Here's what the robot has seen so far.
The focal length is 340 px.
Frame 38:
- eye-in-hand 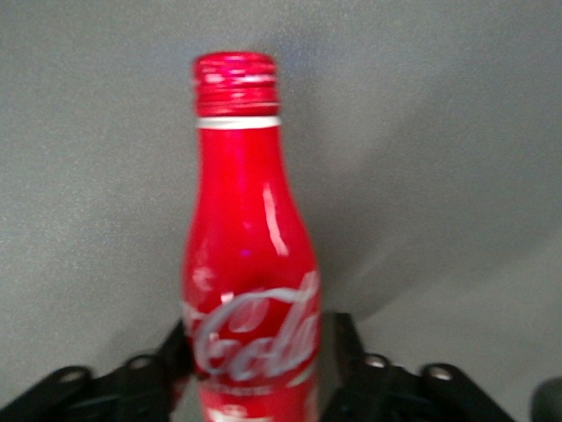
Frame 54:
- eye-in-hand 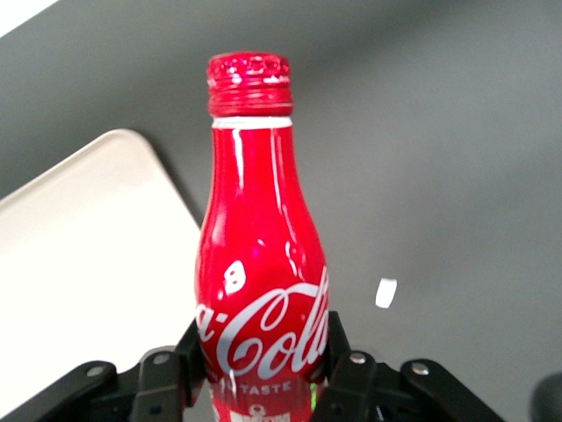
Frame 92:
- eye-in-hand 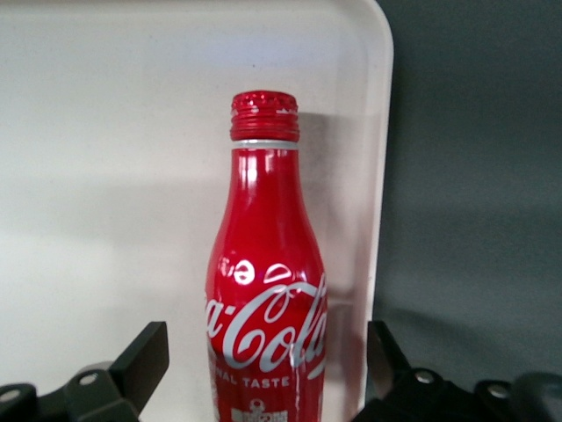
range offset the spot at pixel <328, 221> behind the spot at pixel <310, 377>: 40 mm.
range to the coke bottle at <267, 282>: 127 mm.
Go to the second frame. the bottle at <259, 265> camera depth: 109 mm.
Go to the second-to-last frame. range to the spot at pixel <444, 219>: 355 mm.
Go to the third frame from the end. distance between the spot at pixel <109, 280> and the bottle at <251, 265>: 79 mm.
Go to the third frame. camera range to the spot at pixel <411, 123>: 168 mm.
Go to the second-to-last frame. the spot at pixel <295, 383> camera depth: 124 mm.
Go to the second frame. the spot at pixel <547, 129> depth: 340 mm.
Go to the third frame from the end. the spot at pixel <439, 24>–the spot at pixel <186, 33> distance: 98 mm.
